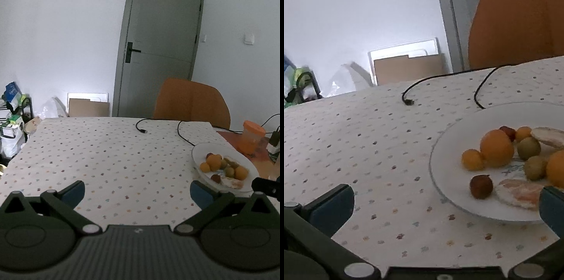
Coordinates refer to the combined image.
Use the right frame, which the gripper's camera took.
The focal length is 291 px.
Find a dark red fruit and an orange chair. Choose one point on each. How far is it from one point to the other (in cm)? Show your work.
Dark red fruit: at (480, 185), depth ≈ 28.4 cm
Orange chair: at (548, 20), depth ≈ 73.5 cm
Difference across the image ≈ 42.0 cm
Depth difference = 73.5 − 28.4 = 45.1 cm
Straight-line distance = √(difference across the image² + depth difference²) = √(42.0² + 45.1²) = 61.6 cm
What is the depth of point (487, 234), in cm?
25.6
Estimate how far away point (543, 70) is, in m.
0.544
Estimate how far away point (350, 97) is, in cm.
62.0
